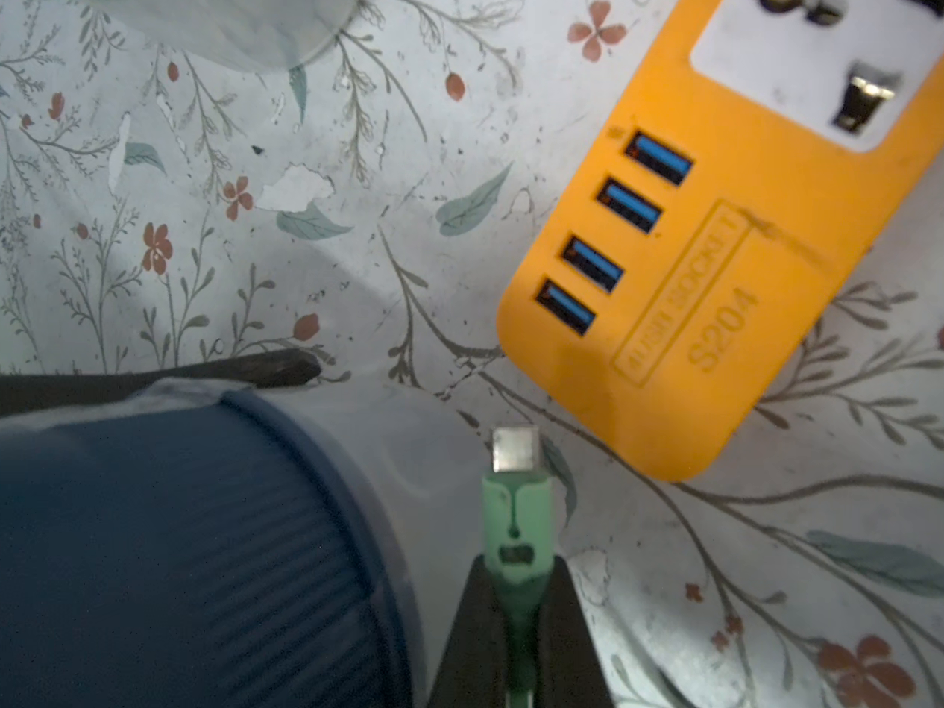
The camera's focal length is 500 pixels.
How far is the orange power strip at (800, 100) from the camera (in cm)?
8.2
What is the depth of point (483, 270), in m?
0.139
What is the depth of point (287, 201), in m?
0.169
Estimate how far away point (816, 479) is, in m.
0.106
